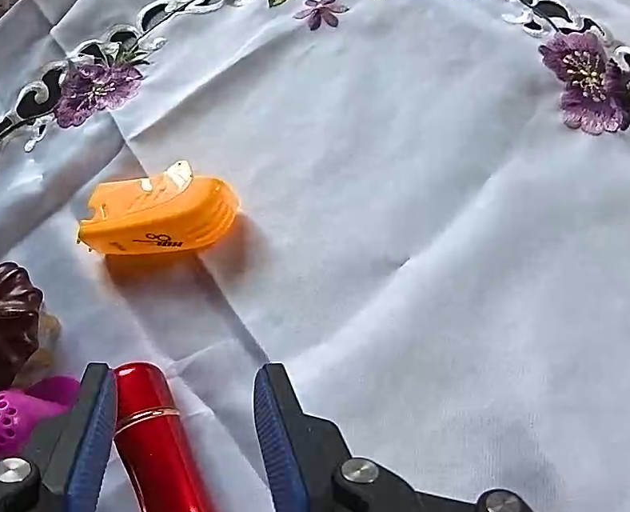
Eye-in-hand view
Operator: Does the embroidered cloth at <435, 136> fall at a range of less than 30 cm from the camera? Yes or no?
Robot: Yes.
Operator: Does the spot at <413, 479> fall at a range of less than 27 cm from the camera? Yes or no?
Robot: Yes.
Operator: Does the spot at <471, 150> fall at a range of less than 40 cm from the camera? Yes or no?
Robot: Yes.
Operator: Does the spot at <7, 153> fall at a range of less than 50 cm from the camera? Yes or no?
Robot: Yes.
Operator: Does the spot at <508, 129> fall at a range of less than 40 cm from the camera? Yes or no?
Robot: Yes.
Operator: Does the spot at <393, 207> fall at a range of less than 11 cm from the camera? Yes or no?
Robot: No.
